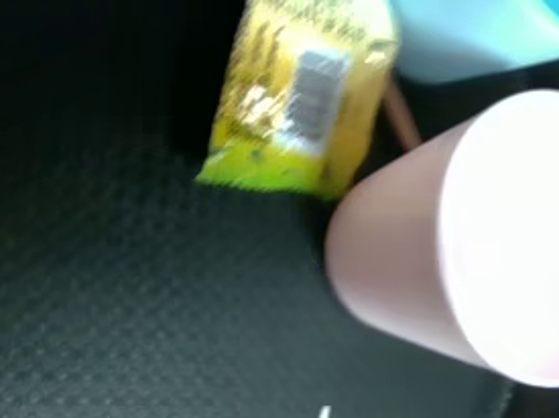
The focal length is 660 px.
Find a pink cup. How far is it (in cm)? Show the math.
Position in the image: (494, 238)
Endpoints: (455, 358), (551, 92)
Span in the image = sqrt((551 - 455)^2 + (358 - 92)^2) = 283 px
True span: about 7.4 cm
Distance from the camera = focal length * true span / span in the image = 660 * 7.4 / 283 = 17.3 cm
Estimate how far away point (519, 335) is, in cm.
16.6
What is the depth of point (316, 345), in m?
0.23
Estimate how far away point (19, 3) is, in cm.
18.5
